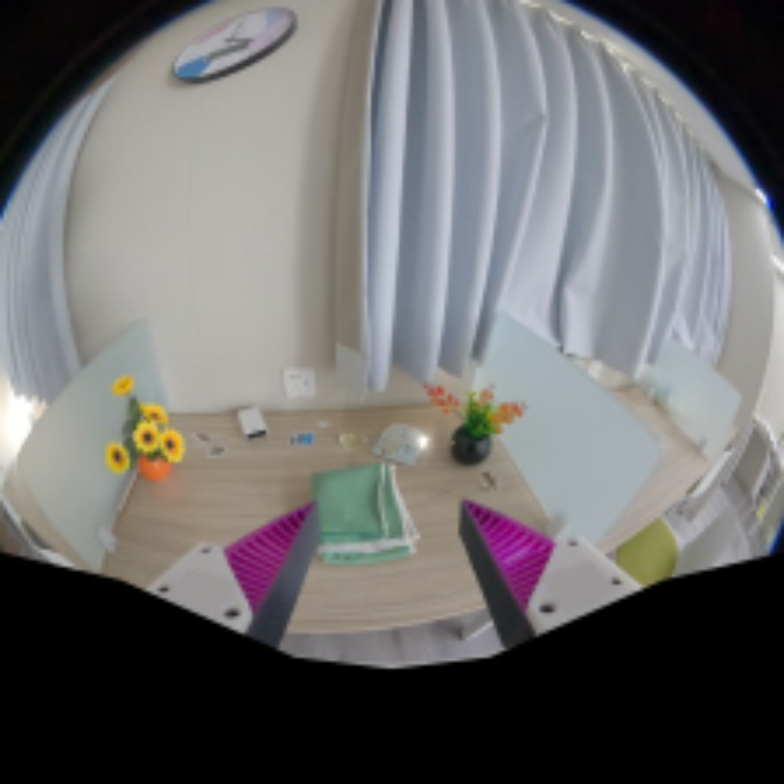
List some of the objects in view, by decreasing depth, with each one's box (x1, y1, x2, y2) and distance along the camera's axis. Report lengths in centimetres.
- white box: [238, 406, 270, 438], 75.6 cm
- black flower vase: [452, 427, 494, 466], 70.7 cm
- red and green plant: [424, 385, 528, 441], 68.7 cm
- green folded cloth: [312, 462, 413, 564], 57.4 cm
- orange flower vase: [136, 455, 172, 483], 53.4 cm
- yellow sunflower: [140, 402, 168, 424], 53.2 cm
- yellow sunflower: [161, 430, 186, 462], 51.9 cm
- frosted glass divider: [472, 315, 662, 542], 48.8 cm
- yellow sunflower: [133, 424, 161, 455], 47.3 cm

